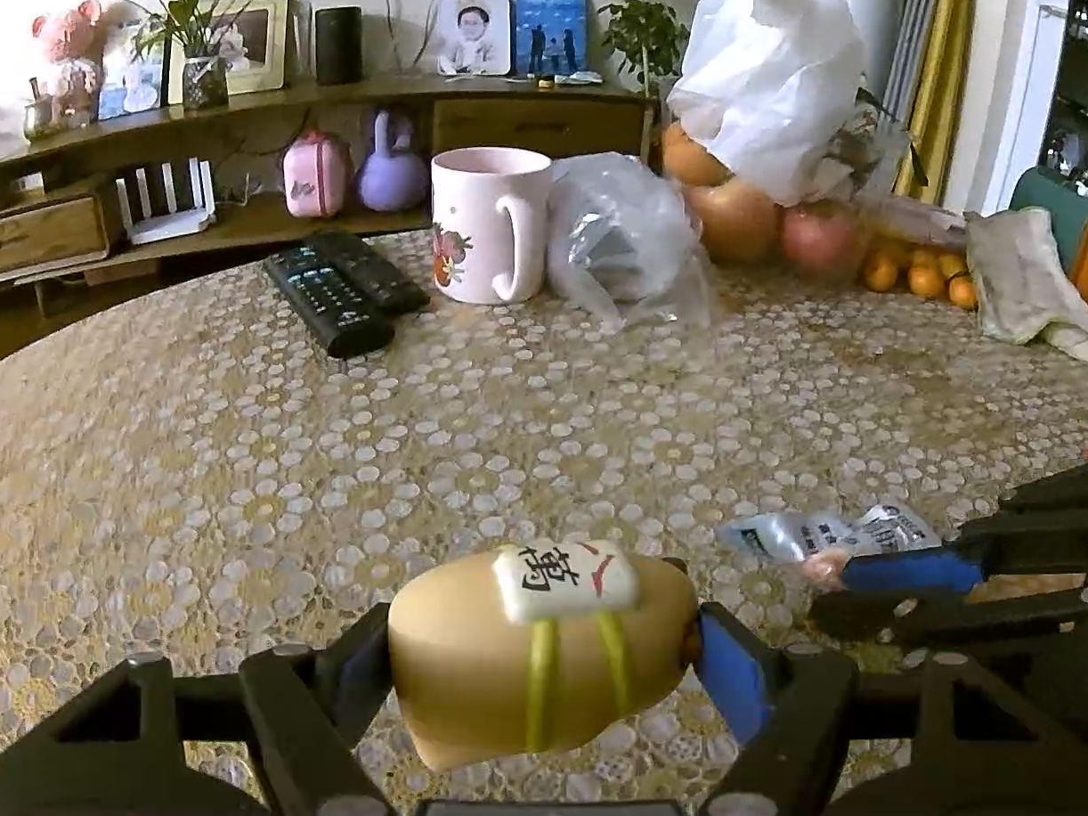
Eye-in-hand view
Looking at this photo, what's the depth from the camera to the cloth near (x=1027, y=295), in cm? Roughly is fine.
I'd estimate 53 cm.
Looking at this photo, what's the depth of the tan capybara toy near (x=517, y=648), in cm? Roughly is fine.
I'd estimate 12 cm.
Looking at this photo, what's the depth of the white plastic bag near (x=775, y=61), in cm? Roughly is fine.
I'd estimate 38 cm.
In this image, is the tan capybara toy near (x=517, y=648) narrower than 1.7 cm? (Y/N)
N.
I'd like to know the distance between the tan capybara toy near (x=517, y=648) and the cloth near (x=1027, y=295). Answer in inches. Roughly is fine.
26 in or so.
